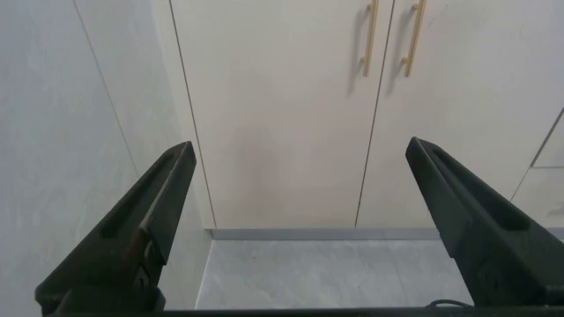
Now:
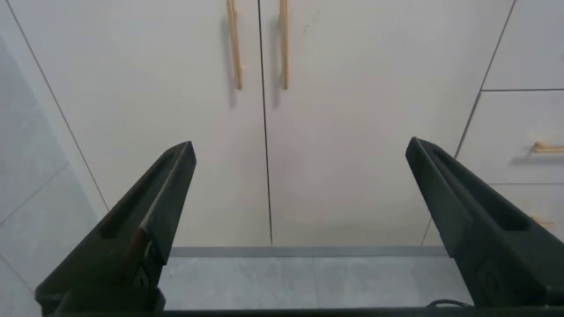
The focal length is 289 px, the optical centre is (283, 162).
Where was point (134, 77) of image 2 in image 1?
[267, 65]
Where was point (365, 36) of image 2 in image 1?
[481, 29]
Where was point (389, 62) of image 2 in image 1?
[497, 52]
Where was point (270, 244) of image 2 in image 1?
[354, 225]
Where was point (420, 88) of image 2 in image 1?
[519, 77]
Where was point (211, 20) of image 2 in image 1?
[349, 13]
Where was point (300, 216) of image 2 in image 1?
[388, 197]
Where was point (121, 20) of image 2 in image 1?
[268, 12]
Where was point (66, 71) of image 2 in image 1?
[205, 59]
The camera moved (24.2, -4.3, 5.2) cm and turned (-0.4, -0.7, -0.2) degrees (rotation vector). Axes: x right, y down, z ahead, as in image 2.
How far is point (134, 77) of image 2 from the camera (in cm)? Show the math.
Same point in image 1: (267, 65)
Lens distortion: small
Corrected for the turn = (267, 65) rotated by (0.4, 0.7, 0.2) degrees = (271, 63)
Parallax in x = 271 − 134 = 137 px
Pixels from centre = 271 − 283 = -12 px
Depth = (focal length × move right − pixels from centre × move ahead) ÷ parallax = (289 × 24.2 − (-12) × 5.2) ÷ 137 = (6993.8 − (-62.4)) ÷ 137 = 7056.2 ÷ 137 = 51.5 cm
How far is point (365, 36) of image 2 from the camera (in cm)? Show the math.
Same point in image 1: (481, 29)
Lens distortion: small
Corrected for the turn = (481, 29) rotated by (0.4, 0.7, 0.2) degrees = (487, 26)
Parallax in x = 487 − 365 = 122 px
Pixels from centre = 487 − 283 = 204 px
Depth = (focal length × move right − pixels from centre × move ahead) ÷ parallax = (289 × 24.2 − 204 × 5.2) ÷ 122 = (6993.8 − 1060.8) ÷ 122 = 5933 ÷ 122 = 48.6 cm
